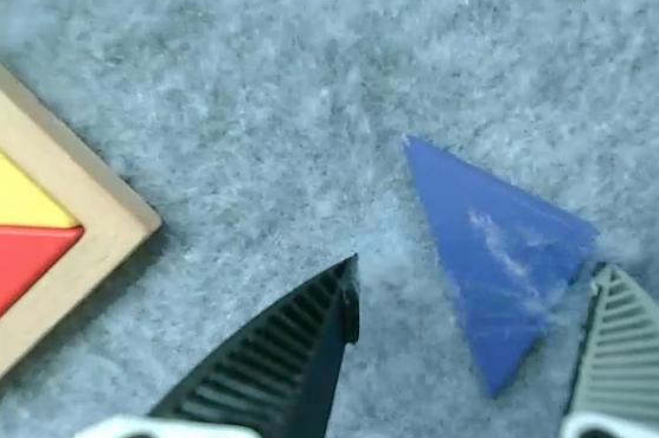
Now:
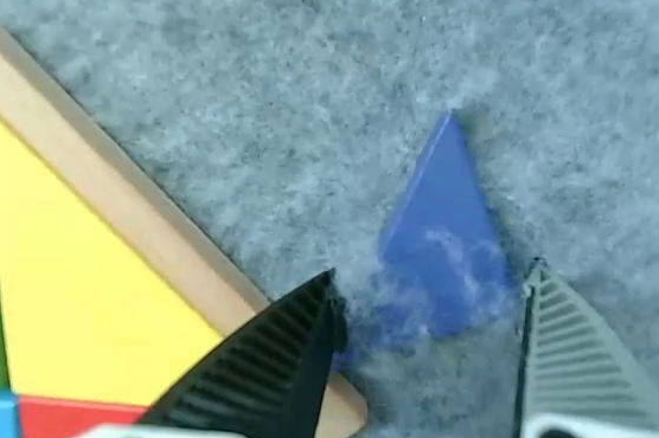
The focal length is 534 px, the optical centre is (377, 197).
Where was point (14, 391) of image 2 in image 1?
out of view
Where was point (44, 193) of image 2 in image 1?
out of view
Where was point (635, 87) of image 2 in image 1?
out of view
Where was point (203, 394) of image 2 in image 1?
on the gripper
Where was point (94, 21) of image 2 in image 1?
out of view
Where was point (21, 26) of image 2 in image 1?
out of view
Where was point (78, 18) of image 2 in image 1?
out of view
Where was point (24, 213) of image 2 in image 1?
out of view
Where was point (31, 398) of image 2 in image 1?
out of view
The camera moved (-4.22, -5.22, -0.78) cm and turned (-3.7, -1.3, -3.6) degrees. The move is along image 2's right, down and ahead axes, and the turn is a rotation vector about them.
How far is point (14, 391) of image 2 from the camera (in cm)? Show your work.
Same point in image 1: out of view, so can't triangulate
Depth ≈ 12.6 cm
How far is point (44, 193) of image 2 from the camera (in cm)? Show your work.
Same point in image 1: out of view, so can't triangulate
Depth ≈ 11.2 cm
